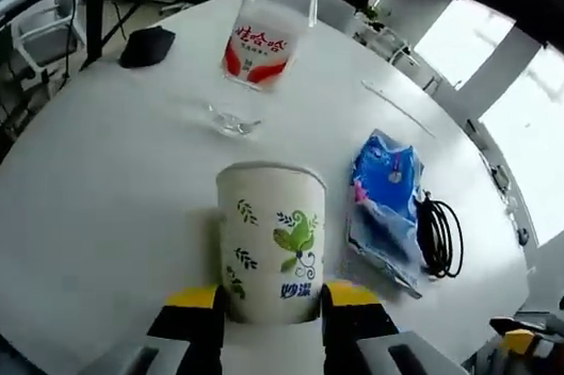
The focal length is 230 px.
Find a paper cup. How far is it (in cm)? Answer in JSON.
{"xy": [272, 202], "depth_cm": 9.5}
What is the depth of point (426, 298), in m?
0.19
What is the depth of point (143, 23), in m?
1.62
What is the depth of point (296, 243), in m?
0.09
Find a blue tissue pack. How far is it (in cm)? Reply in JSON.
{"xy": [388, 167], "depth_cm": 24.3}
